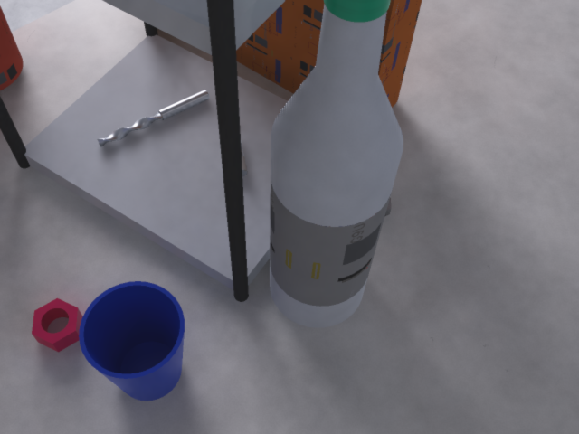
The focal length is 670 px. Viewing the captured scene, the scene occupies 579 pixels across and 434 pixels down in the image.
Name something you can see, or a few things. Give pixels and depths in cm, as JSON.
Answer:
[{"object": "nut", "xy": [52, 315], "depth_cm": 51.2}, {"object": "cup", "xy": [135, 338], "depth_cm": 49.9}]

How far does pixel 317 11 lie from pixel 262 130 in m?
0.12

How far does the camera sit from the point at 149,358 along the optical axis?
50.1 centimetres

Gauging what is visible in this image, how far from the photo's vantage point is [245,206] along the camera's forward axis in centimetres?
56.0

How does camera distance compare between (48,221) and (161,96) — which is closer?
(48,221)

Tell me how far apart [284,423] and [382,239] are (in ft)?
0.57

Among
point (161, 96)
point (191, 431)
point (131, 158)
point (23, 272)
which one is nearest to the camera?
point (191, 431)

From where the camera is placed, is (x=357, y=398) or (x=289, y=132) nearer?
(x=289, y=132)

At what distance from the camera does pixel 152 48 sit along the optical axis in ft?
2.15

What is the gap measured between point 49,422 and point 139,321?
0.10m

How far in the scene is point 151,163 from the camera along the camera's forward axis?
0.58 metres

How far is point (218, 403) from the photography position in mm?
488

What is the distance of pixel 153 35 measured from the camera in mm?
664

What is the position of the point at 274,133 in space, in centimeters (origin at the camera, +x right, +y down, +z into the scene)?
(-0.8, -4.7, 38.0)

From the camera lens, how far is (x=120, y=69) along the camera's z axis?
639 mm

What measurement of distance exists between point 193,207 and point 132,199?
0.05m

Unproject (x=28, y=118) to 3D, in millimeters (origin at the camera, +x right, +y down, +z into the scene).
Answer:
(-243, -91, 625)

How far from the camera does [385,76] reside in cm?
57.5
